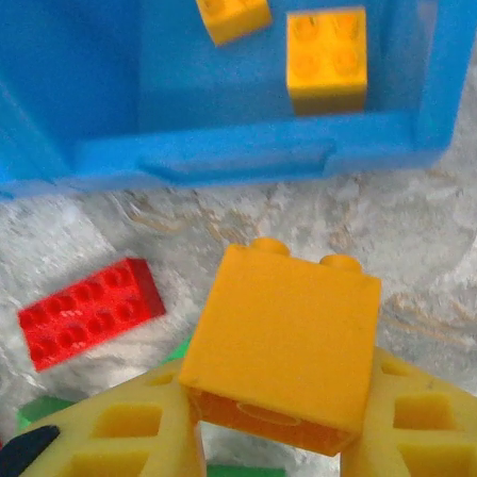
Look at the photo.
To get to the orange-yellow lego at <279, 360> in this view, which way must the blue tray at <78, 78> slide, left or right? right
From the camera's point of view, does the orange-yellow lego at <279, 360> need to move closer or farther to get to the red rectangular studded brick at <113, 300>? farther
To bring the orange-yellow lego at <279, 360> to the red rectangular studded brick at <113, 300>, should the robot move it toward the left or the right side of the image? left
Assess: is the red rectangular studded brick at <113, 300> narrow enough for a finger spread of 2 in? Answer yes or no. Yes
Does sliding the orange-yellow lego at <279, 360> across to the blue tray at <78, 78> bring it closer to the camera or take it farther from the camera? farther
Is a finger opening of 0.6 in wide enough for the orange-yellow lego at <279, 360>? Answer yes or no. No
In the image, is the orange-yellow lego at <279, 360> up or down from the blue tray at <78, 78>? down
